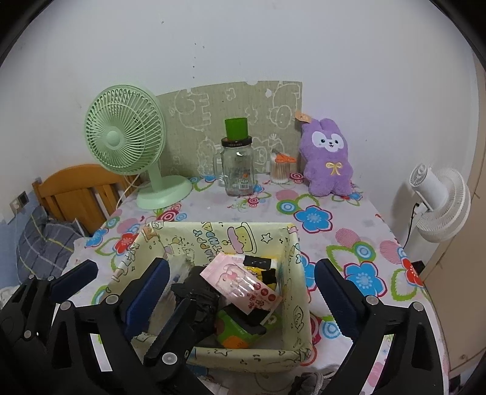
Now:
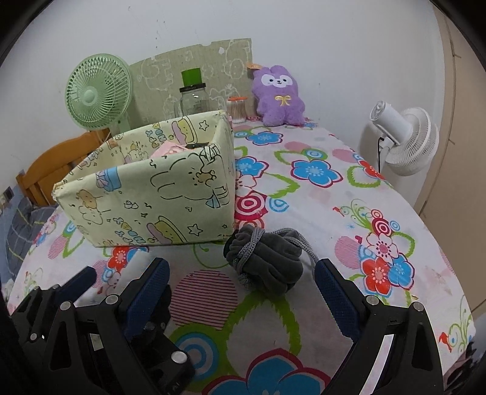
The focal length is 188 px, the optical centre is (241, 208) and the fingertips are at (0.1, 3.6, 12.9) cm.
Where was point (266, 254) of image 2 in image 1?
out of view
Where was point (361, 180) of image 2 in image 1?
[402, 291]
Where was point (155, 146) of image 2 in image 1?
[205, 250]
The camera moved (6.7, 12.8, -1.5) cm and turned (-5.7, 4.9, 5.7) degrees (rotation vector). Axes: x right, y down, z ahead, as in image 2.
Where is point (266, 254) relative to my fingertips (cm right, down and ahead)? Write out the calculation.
Match in image 1: out of view, so can't triangulate
Depth by eye ≈ 12.9 cm
Right of the camera ≈ 1.8 cm
Down from the camera ≈ 3.3 cm
From the fingertips = (right, down, depth) - fingertips = (1.8, 3.3, 12.9) - (0.1, 3.6, 12.9) = (1.7, -0.3, 0.0) cm
Is that point where the fingertips would close? yes
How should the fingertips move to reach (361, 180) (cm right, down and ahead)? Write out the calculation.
Match in image 1: (402, 291)
Lens distortion: too large to triangulate
Depth by eye ≈ 24.1 cm
Right of the camera ≈ 18.3 cm
Down from the camera ≈ -4.2 cm
From the fingertips = (right, down, depth) - fingertips = (18.3, -4.2, 24.1) - (0.1, 3.6, 12.9) = (18.2, -7.8, 11.2) cm
Is that point where the fingertips would close? no
